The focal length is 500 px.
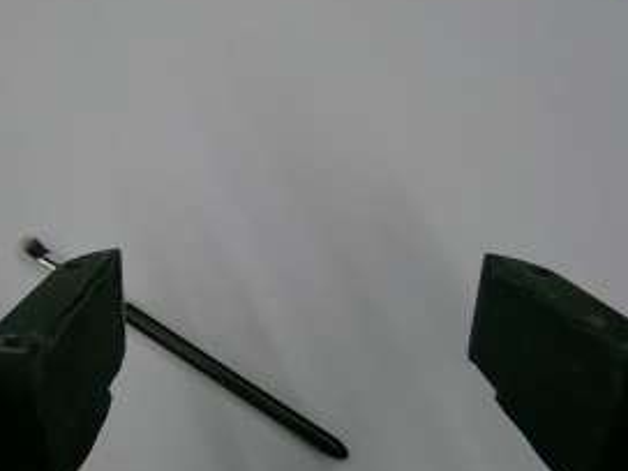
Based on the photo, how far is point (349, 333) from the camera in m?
0.21

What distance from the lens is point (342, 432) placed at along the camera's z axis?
0.628 feet

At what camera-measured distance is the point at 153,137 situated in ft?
0.76

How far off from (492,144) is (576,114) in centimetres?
5.8

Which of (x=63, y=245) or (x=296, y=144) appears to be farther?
(x=296, y=144)

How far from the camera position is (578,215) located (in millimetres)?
260

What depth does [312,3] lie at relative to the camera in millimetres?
291

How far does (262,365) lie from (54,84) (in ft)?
0.55

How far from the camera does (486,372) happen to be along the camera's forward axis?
100 mm

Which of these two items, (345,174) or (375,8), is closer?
(345,174)

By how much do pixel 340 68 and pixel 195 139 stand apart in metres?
0.09

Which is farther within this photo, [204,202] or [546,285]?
[204,202]

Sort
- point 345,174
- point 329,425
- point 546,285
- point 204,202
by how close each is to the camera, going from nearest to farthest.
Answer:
1. point 546,285
2. point 329,425
3. point 204,202
4. point 345,174

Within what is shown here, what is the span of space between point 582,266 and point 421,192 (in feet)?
0.26

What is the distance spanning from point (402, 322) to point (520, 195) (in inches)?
3.70

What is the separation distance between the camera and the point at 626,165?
11.07 inches

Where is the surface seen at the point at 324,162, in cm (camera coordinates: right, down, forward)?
(0.4, -3.5, 24.4)

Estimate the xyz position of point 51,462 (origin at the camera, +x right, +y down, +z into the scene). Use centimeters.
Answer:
(-3.7, 3.2, 6.5)

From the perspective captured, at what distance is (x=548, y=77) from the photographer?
11.82 inches

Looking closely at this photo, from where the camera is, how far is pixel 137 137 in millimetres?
228

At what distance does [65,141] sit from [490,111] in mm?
216

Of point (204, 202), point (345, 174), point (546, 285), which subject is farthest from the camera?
point (345, 174)

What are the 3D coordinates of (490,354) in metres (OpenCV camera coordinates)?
(0.033, 0.023, 0.099)
